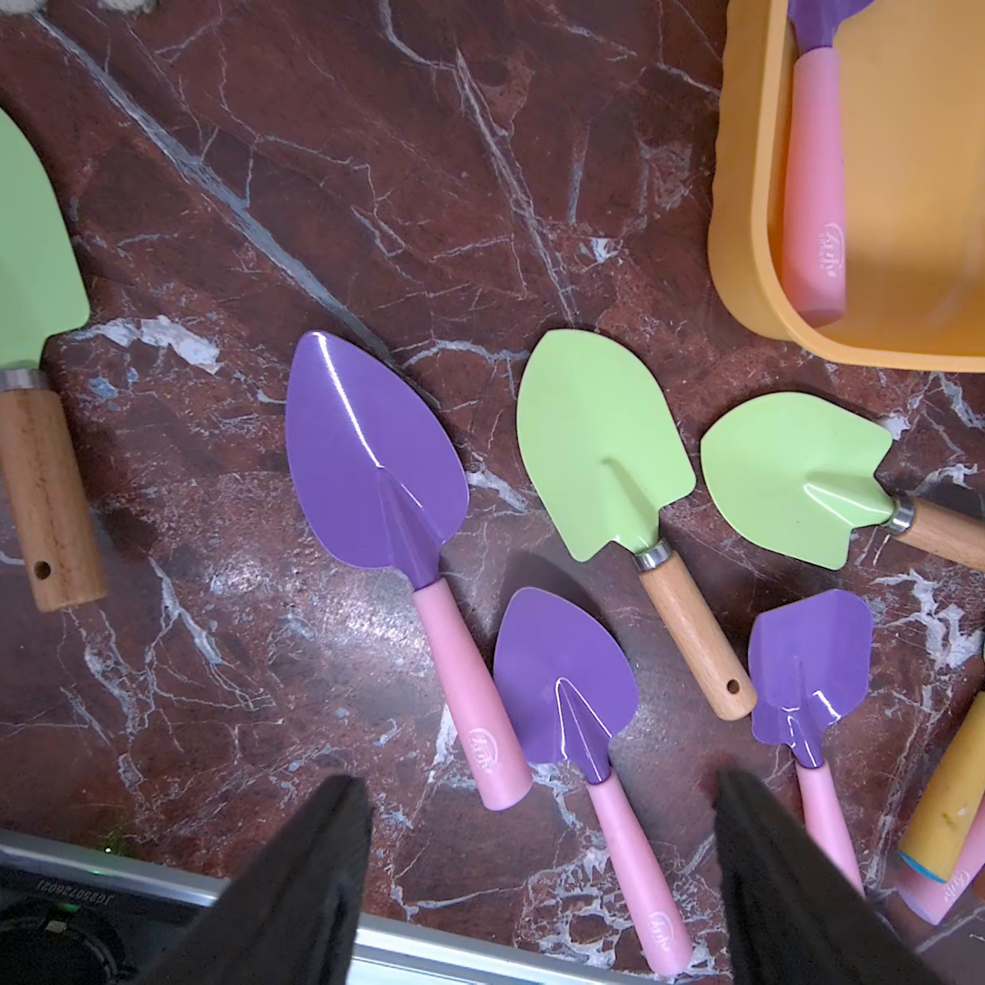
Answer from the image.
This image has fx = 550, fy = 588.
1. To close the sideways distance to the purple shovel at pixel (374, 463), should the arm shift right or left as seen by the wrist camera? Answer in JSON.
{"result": "left"}
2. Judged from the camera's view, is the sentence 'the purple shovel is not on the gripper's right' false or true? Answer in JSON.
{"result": "true"}
